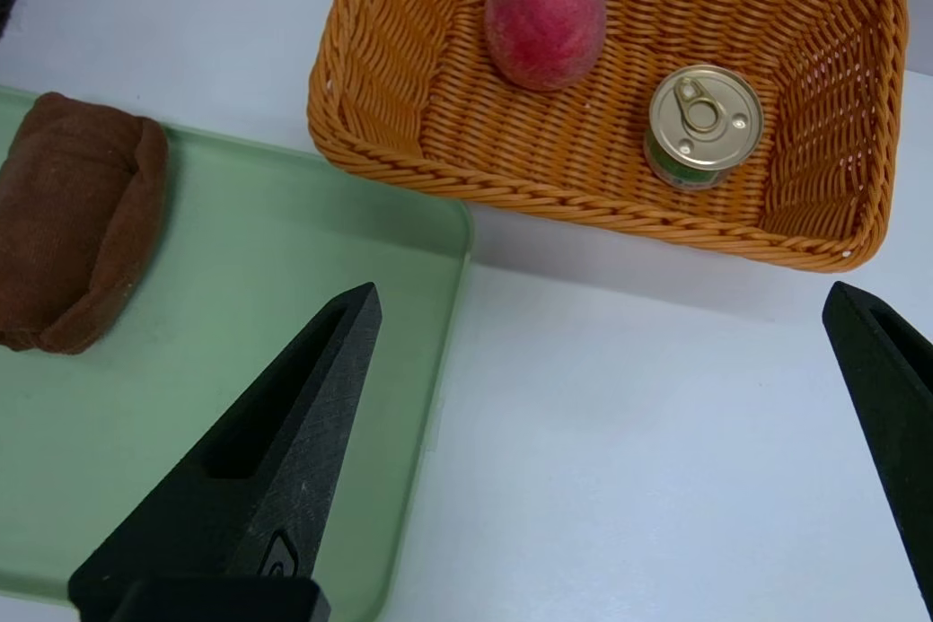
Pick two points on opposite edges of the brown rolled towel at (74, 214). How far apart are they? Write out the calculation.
Physical size ~ 13.3 cm
Edges: (30, 349), (111, 107)
Size in pixels = sqrt((111 - 30)**2 + (349 - 107)**2) = 255 px
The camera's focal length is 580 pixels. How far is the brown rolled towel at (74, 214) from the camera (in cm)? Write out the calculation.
Depth = focal length * physical size / size in pixels = 580 * 13.3 / 255 = 30.3 cm
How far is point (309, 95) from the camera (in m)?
0.279
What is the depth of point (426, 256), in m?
0.356
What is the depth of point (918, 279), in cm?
38.8
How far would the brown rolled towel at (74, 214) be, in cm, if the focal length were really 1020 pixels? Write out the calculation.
Depth = focal length * physical size / size in pixels = 1020 * 13.3 / 255 = 53.2 cm
